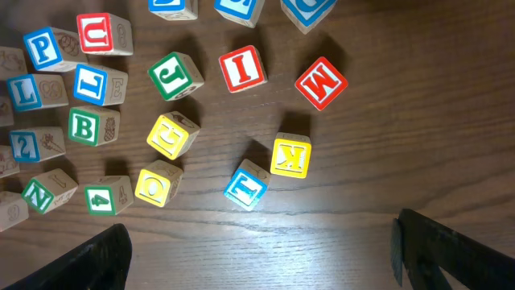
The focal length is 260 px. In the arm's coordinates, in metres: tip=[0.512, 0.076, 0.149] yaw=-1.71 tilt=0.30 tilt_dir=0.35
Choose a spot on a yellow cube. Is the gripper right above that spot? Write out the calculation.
Yellow cube: pixel (292, 145)
Going straight down, the gripper lands at: (276, 161)
Offset right in the image: about 0.013 m
Offset up in the image: about 0.014 m
Image right, in the arm's axes = (cos(yaw), sin(yaw)) = (cos(-1.71), sin(-1.71)) = (-0.139, -0.990)
Image up, in the arm's axes = (-sin(yaw), cos(yaw)) = (0.990, -0.139)
Move = offset right * image right + offset up * image up = 0.013 * (-0.139, -0.990) + 0.014 * (0.990, -0.139) = (0.012, -0.015) m
Goal = tip + move = (0.512, 0.076) + (0.012, -0.015) = (0.524, 0.061) m
Length of the move = sqrt(0.012^2 + (-0.015)^2) = 0.019 m
Lined up (within 0.02 m)? 0.019 < 0.02, so yes
